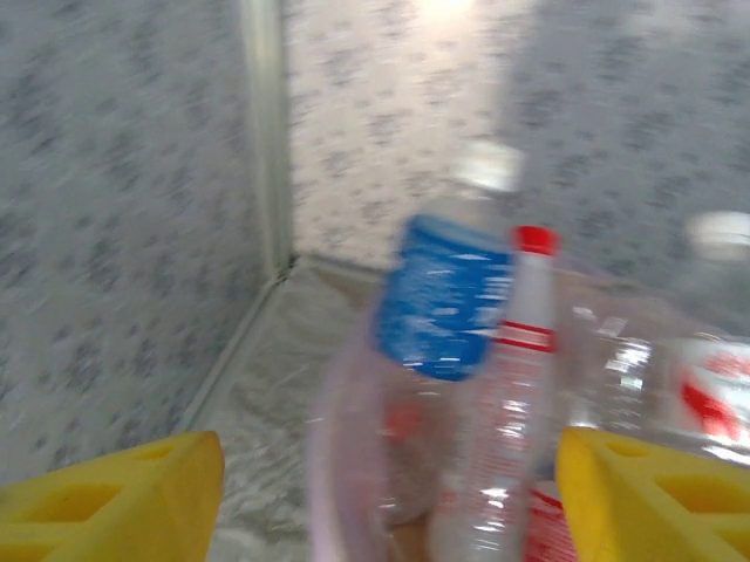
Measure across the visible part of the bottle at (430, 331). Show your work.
Physical size: about 16.8 cm
Endpoints: (386, 455), (497, 146)
Apparent size = sqrt((497 - 386)^2 + (455 - 146)^2) = 328 px
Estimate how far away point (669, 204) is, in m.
0.545
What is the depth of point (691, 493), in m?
0.070
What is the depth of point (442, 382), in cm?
24.3
